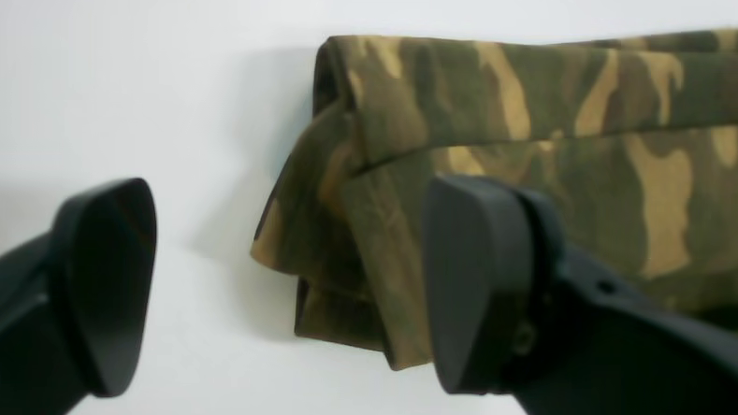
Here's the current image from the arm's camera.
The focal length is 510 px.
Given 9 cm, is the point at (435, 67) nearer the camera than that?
Nope.
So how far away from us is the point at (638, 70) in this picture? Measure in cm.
About 21 cm.
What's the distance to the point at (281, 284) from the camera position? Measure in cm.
About 22 cm.
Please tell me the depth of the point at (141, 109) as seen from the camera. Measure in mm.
About 234 mm.
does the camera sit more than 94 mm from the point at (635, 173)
Yep.
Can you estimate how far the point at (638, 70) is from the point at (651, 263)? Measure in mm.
About 72 mm.
